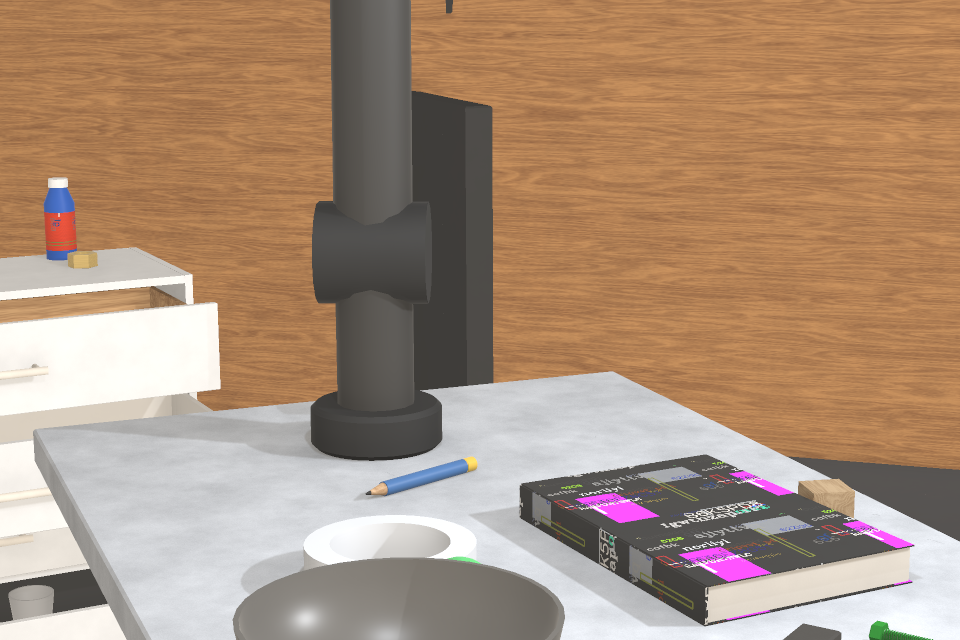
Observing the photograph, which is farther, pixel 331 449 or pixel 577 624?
pixel 331 449

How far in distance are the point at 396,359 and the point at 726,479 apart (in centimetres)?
29.0

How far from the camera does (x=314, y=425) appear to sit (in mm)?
1372

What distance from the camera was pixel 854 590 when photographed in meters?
1.06

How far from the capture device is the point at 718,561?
1048 mm

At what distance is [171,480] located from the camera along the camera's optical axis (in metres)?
1.30

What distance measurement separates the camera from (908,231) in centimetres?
392.5

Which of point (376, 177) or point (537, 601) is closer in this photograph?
point (537, 601)

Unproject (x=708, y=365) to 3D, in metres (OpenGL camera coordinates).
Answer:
(0.544, -0.108, -4.125)

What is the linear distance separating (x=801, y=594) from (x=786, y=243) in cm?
303.3

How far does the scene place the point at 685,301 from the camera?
4111mm

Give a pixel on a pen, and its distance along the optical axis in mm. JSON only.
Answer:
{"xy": [424, 477], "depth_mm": 1280}

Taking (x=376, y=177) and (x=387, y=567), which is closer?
(x=387, y=567)

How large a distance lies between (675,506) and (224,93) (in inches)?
132.66

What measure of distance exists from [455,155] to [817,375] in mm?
1000

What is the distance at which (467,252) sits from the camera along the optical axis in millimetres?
3825

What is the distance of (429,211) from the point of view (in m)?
1.37

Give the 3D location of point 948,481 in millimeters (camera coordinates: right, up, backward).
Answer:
(1056, -364, -3908)
